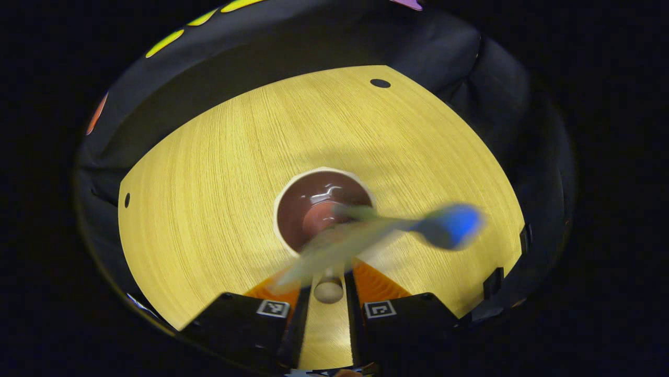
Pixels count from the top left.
### Depth ordering question: the point at (367, 136) in front of the point at (380, 75) relative to the camera? Return JSON.
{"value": true}

### Using depth, how far is the point at (211, 104) from the point at (380, 75)? Report lengths in millimeters. Return JSON.
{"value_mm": 516}

### Guess how far the point at (457, 137) is from the lens. Report lengths in millimeters. Return JSON.
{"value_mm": 315}

### is the point at (335, 111) closer than 400 mm to the camera
Return JSON.
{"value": true}

### Estimate the distance from the camera to the point at (396, 90). Report lengths in millimeters. Return JSON.
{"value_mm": 356}

### Find the distance between the point at (273, 89) and the camera. Report lengths in millimeters. Return JSON.
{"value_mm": 345}

### I want to know how far the point at (211, 104) is from the camera. Report lengths in millimeters. Return JSON.
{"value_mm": 329}

### The point at (457, 137) to the point at (396, 90), how far? Report lengths in millimeters. Return JSON.
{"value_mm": 214}

